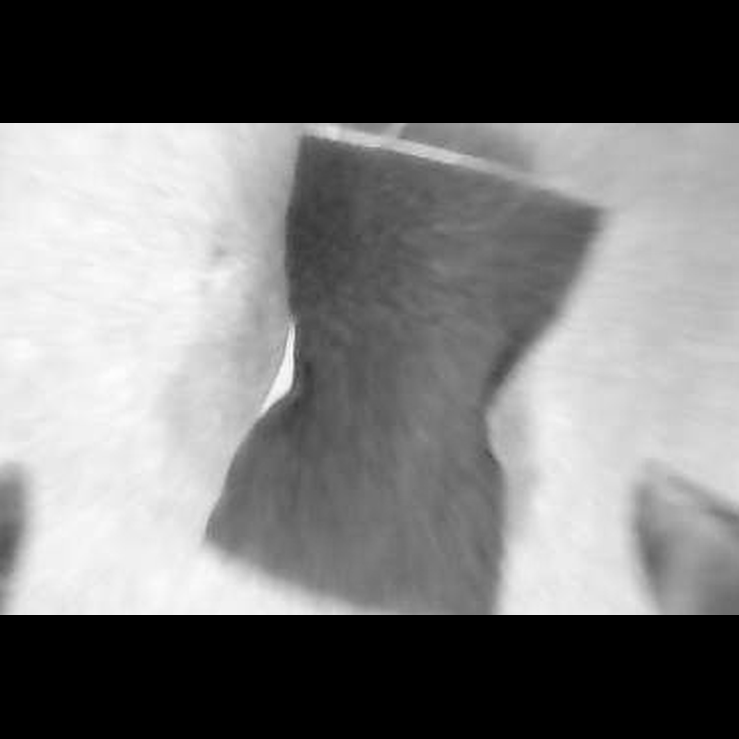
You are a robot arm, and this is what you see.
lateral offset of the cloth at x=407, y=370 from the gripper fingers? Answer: Maybe 16 mm to the right.
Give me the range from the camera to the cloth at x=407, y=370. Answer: Approximately 188 mm.
